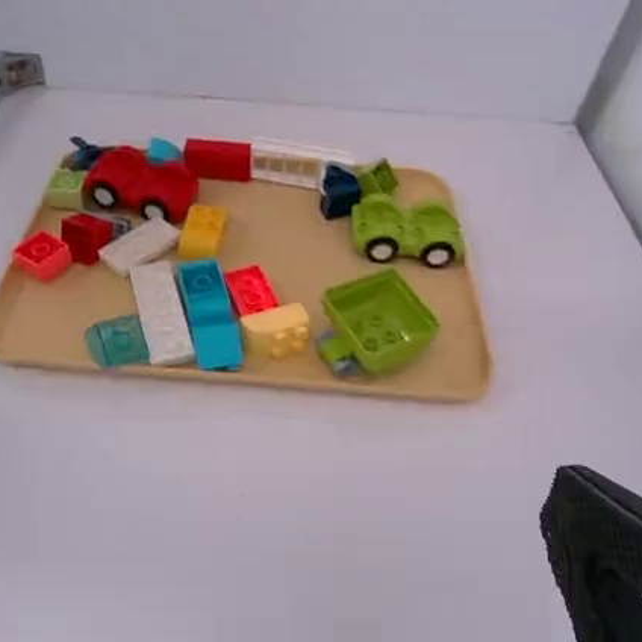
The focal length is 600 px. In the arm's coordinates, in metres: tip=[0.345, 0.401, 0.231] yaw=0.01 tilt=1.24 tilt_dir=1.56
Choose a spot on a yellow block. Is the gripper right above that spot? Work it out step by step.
Yellow block: at (276, 332)
Spot straight below the gripper: below the picture
Gap right in the picture ≈ 0.022 m
Gap up in the picture ≈ 0.231 m
Picture right, in the arm's axes = (cos(yaw), sin(yaw)) = (cos(0.01), sin(0.01)) = (1.000, 0.010)
Picture up, in the arm's axes = (-sin(yaw), cos(yaw)) = (-0.010, 1.000)
Move = gap right × picture right + gap up × picture up = 0.022 × (1.000, 0.010) + 0.231 × (-0.010, 1.000) = (0.020, 0.231) m
Goal = tip + move = (0.345, 0.401) + (0.020, 0.231) = (0.365, 0.632) m
Distance to move = √(0.020² + 0.231²) = 0.232 m
Lined up (within 0.02 m)? 0.232 ≥ 0.02, so no
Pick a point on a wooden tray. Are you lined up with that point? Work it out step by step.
Wooden tray: at (37, 323)
Spot straight below the gripper: below the picture
Gap right in the picture ≈ -0.158 m
Gap up in the picture ≈ 0.258 m
Picture right, in the arm's axes = (cos(yaw), sin(yaw)) = (cos(0.01), sin(0.01)) = (1.000, 0.010)
Picture up, in the arm's axes = (-sin(yaw), cos(yaw)) = (-0.010, 1.000)
Move = gap right × picture right + gap up × picture up = -0.158 × (1.000, 0.010) + 0.258 × (-0.010, 1.000) = (-0.161, 0.256) m
Goal = tip + move = (0.345, 0.401) + (-0.161, 0.256) = (0.184, 0.657) m
Distance to move = √((-0.161)² + 0.256²) = 0.302 m
Lined up (within 0.02 m)? 0.302 ≥ 0.02, so no
